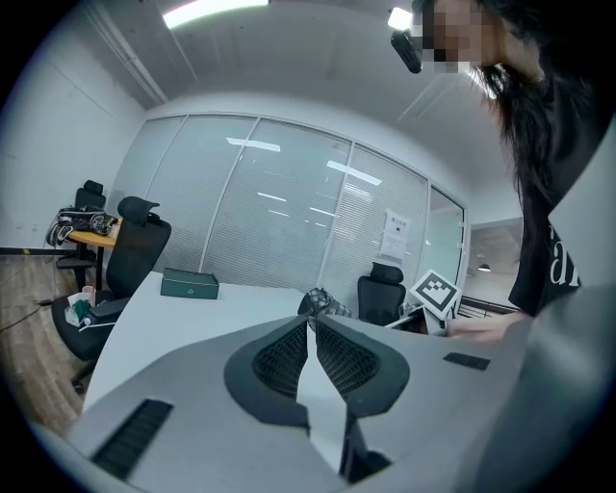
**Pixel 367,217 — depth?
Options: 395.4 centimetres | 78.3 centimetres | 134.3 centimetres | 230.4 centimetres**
134.3 centimetres

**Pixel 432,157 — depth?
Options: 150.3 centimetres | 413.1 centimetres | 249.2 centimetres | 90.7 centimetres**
150.3 centimetres

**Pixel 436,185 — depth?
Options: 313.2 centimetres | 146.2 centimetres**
146.2 centimetres

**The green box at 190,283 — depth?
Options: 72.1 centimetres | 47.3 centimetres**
47.3 centimetres

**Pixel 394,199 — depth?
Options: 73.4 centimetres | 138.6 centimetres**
138.6 centimetres

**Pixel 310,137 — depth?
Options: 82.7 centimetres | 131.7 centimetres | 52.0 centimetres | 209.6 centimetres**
131.7 centimetres

